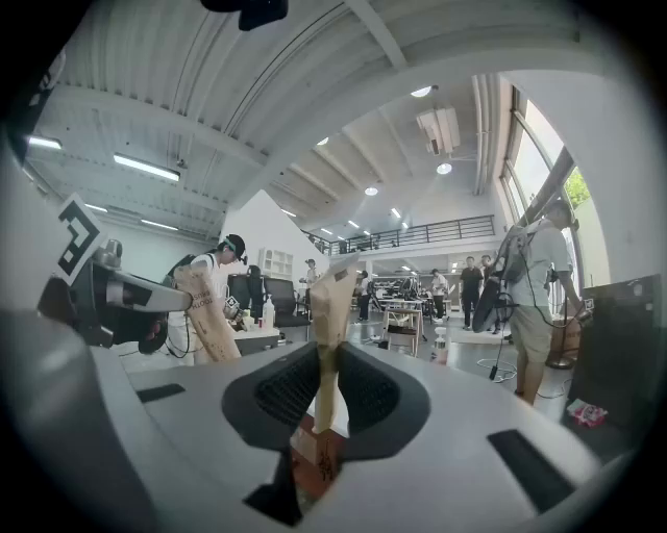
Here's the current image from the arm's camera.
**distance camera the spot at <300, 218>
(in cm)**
I'd say 970.8 centimetres.

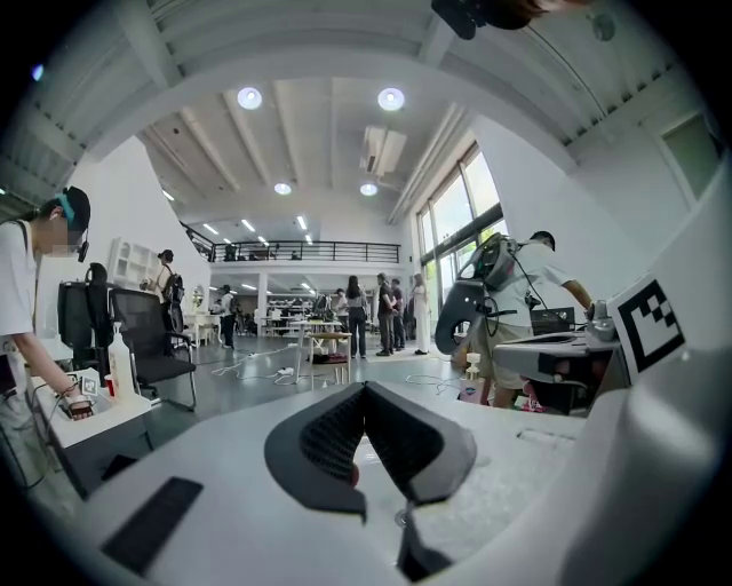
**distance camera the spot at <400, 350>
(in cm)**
I'd say 376.9 centimetres.

